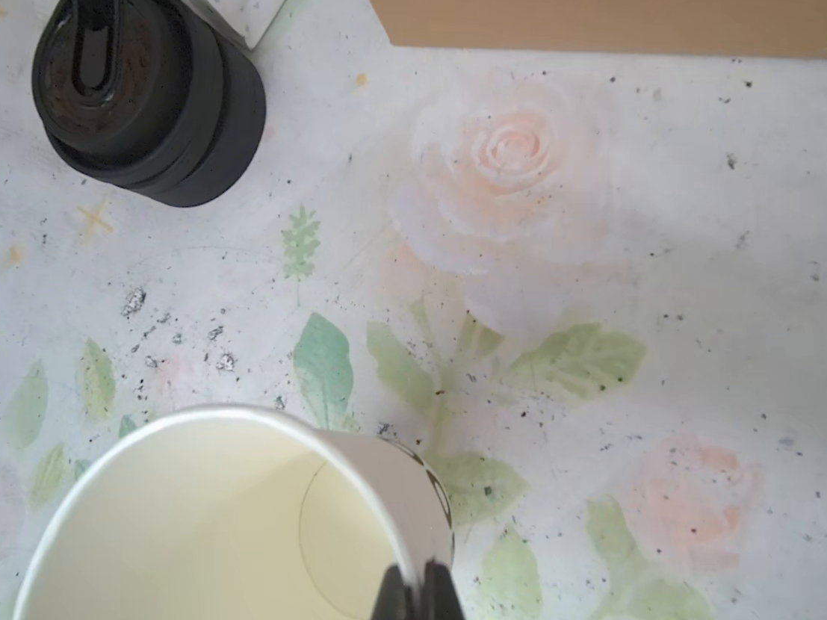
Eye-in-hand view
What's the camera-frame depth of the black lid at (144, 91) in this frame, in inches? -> 8.6 in
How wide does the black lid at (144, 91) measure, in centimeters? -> 7.3 cm
